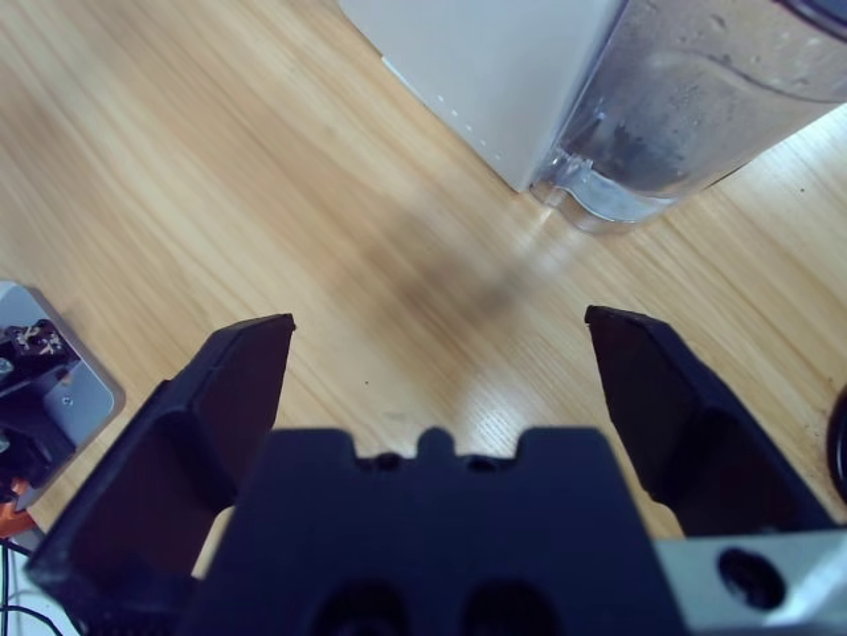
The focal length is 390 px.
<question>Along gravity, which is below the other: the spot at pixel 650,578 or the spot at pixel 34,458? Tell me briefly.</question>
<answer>The spot at pixel 34,458 is lower.</answer>
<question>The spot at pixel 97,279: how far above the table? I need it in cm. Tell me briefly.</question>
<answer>Its height is 0.0 centimeters.</answer>
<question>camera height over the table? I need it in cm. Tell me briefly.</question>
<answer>It's 24.9 centimeters up.</answer>
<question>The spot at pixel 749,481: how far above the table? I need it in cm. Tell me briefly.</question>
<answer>It's 17.9 centimeters up.</answer>
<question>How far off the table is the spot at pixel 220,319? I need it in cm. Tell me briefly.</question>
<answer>It's 0.0 centimeters up.</answer>
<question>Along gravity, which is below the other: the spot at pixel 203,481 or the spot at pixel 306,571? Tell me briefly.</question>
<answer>It's the spot at pixel 203,481.</answer>
